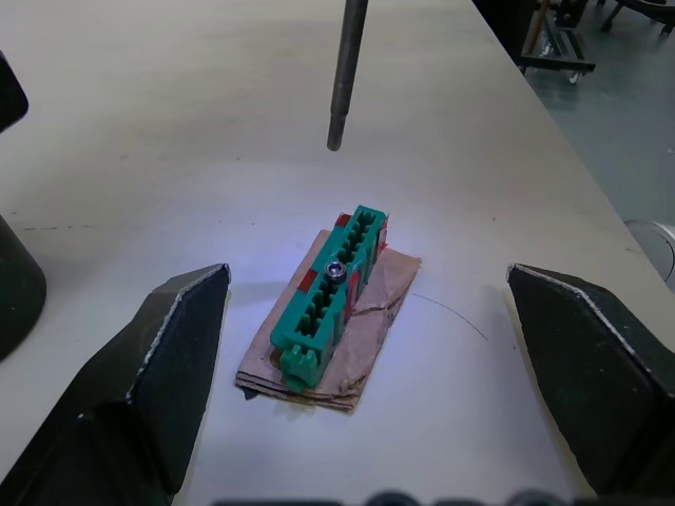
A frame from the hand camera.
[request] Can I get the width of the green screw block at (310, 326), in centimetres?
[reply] ~1.4 centimetres
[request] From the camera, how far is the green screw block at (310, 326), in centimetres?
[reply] ~9.0 centimetres
